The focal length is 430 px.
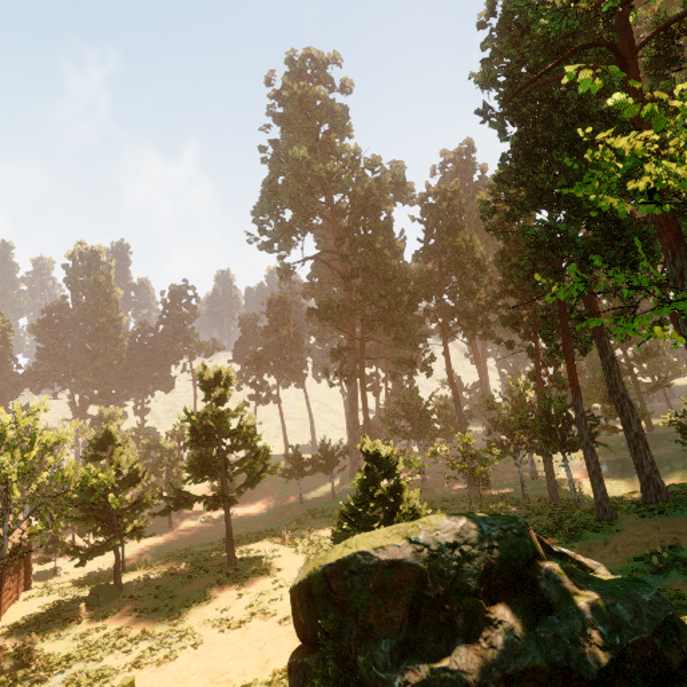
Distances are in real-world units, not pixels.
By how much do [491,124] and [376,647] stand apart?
2812cm

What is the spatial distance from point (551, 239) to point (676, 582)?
47.1ft

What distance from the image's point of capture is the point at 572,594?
7669 mm

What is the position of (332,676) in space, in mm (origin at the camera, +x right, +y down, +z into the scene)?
(-183, 5908, 7886)

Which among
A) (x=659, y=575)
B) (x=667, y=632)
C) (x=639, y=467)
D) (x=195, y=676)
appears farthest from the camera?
(x=639, y=467)

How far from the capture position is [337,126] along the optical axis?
52786 millimetres

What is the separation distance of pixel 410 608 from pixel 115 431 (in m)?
22.3

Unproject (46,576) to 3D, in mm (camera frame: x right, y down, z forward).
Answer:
(-21412, 16748, 32609)

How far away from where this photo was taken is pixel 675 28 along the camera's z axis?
64.5ft

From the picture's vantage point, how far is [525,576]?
7.90 meters

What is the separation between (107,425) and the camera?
981 inches

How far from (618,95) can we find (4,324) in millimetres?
93582

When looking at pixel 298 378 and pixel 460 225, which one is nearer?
pixel 460 225

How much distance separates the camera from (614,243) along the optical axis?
2184 centimetres

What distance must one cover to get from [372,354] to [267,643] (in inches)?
1701

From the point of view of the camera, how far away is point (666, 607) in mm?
7986

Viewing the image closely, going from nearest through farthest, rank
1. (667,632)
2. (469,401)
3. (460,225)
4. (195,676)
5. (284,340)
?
1. (667,632)
2. (195,676)
3. (460,225)
4. (284,340)
5. (469,401)

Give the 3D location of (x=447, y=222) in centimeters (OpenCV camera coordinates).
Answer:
(1061, -1241, 4266)

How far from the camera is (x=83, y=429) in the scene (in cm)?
4788

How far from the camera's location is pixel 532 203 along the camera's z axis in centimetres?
2271

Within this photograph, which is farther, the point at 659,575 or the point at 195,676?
the point at 195,676

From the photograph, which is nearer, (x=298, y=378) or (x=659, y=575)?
(x=659, y=575)

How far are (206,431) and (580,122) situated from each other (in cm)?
2640
